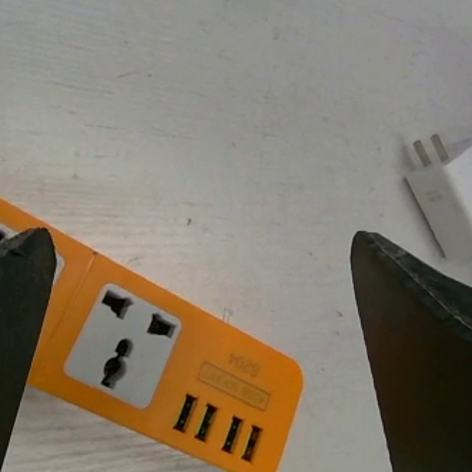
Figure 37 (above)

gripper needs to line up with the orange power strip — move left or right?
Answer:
left
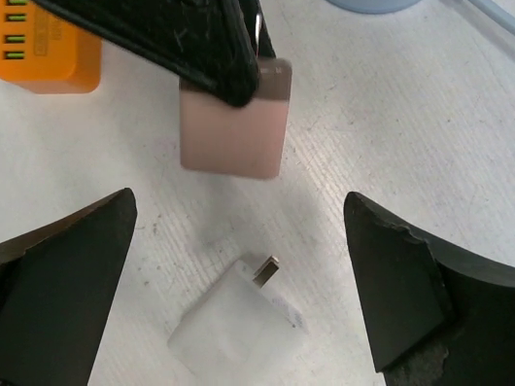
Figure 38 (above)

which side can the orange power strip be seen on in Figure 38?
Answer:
left
